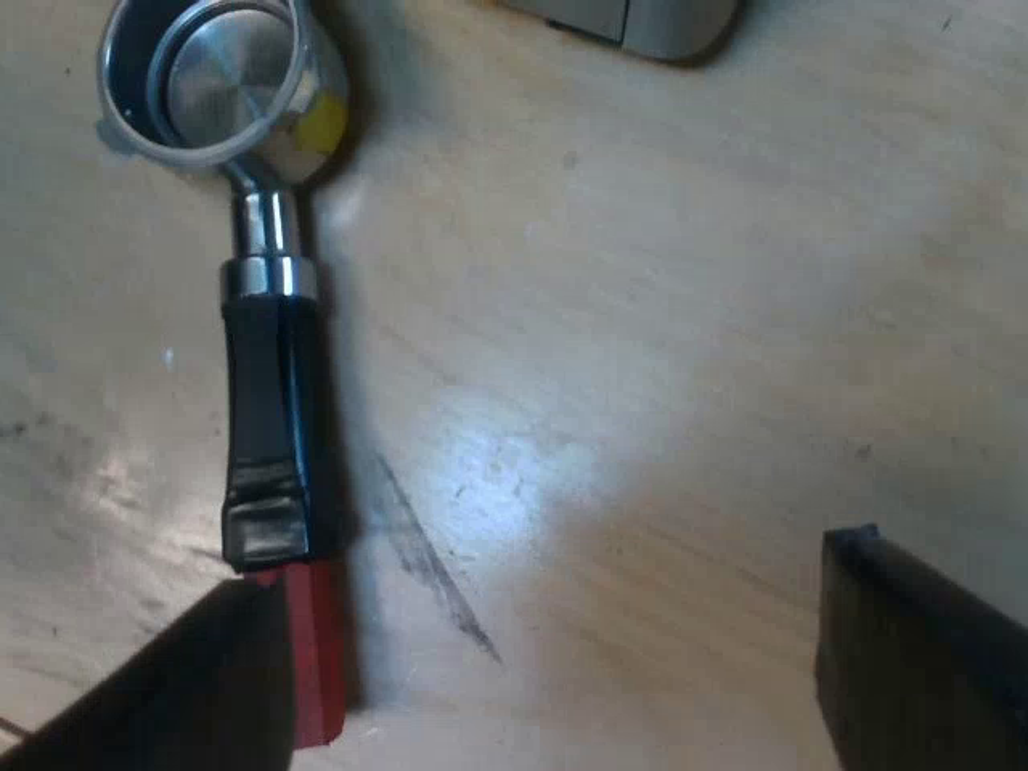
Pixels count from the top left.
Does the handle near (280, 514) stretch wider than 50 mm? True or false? false
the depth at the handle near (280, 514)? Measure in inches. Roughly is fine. About 10 in from the camera.
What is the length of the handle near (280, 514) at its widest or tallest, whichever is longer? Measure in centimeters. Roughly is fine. That's around 8 cm.
